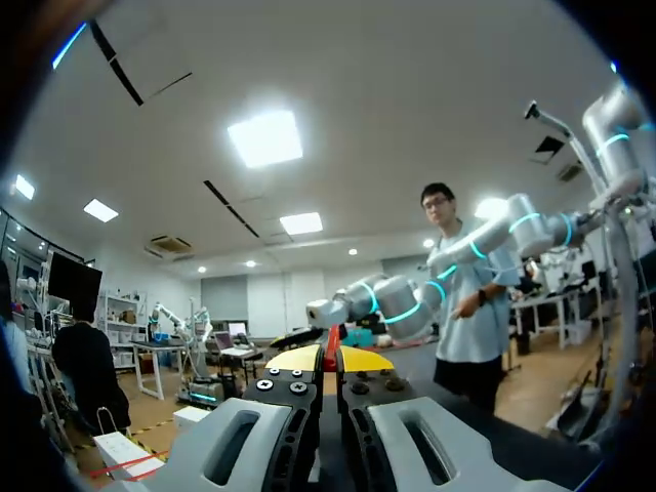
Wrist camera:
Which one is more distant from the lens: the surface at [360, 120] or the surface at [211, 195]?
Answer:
the surface at [211, 195]
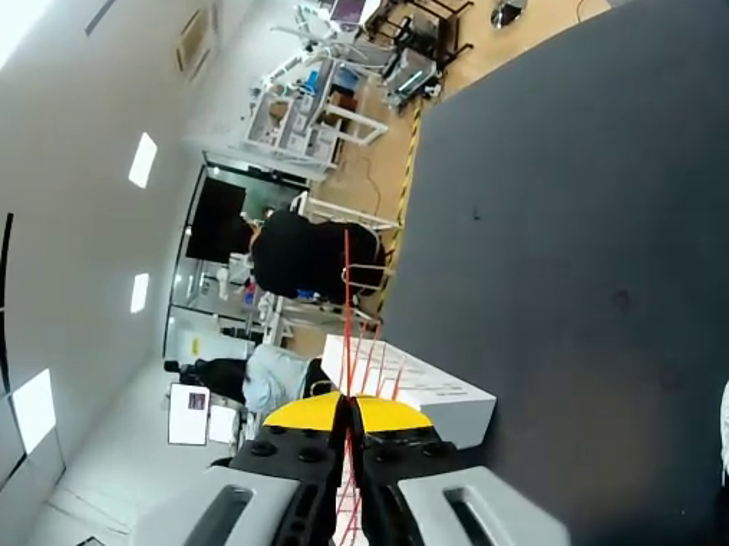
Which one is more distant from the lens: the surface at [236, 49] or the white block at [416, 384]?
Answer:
the surface at [236, 49]
